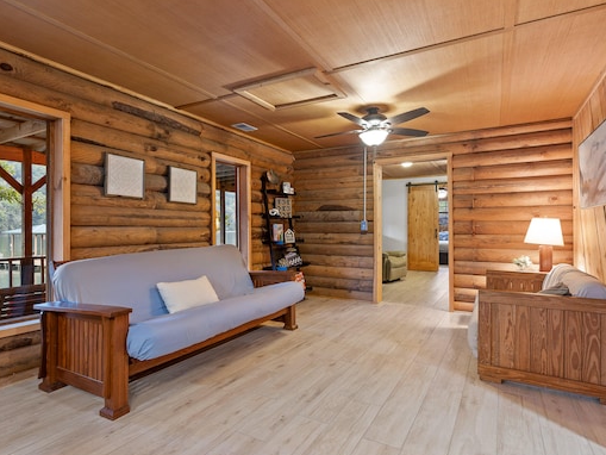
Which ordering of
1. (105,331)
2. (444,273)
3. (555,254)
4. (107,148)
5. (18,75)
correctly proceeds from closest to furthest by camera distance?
(105,331) < (18,75) < (107,148) < (555,254) < (444,273)

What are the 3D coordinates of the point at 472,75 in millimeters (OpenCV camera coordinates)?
(1452, -1305, 3086)

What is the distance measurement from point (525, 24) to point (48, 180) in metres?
3.75

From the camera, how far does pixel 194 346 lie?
8.76ft

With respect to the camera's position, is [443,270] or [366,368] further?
[443,270]

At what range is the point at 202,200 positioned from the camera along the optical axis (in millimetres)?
4349

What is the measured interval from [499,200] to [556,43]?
93.9 inches

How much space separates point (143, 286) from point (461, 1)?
3.00m

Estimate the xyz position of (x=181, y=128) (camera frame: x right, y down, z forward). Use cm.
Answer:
(-138, -113, 405)

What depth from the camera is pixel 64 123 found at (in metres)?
2.95

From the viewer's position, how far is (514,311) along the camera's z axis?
257cm

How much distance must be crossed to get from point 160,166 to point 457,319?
3.94 m

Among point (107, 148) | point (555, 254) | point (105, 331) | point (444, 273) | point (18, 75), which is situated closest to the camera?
point (105, 331)

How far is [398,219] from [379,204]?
4134 millimetres

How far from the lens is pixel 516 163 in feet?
14.8

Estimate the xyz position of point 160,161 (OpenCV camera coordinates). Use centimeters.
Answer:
(-153, -71, 381)

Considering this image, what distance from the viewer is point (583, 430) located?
2019 millimetres

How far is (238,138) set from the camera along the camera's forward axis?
4.92 meters

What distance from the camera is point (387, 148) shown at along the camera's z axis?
17.7 ft

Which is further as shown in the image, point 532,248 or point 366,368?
point 532,248

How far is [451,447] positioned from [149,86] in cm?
361

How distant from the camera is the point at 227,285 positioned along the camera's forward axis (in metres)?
3.70
